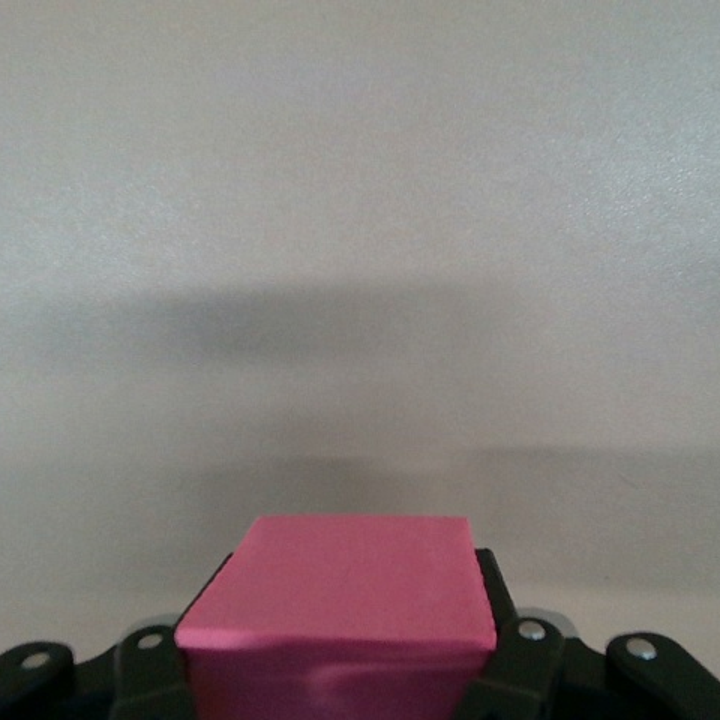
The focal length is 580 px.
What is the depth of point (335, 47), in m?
0.218
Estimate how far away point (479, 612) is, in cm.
11.3
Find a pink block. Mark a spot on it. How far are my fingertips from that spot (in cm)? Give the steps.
Where the fingertips would meet: at (359, 573), depth ≈ 16.4 cm
Pink block: at (336, 615), depth ≈ 11.0 cm
Ahead = object depth − fingertip depth = 11.0 − 16.4 = -5.4 cm
Right of the fingertips ≈ -0.1 cm
Down from the fingertips ≈ -1.1 cm
Total distance = √(ahead² + right² + down²) = √((-5.4)² + (-0.1)² + (-1.1)²) = 5.5 cm
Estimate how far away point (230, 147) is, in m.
0.230
